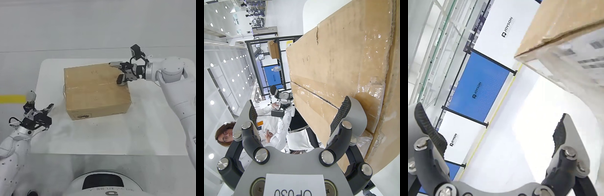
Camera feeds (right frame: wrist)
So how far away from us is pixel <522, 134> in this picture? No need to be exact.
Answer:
1.7 m
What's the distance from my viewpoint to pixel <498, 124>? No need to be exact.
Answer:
2.6 m
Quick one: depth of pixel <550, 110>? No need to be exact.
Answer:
1.4 m
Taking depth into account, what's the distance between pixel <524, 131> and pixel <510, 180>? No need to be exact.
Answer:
0.6 m
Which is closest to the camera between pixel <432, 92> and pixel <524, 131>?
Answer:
Pixel <524, 131>
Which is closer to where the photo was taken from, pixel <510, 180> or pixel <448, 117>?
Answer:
Pixel <510, 180>
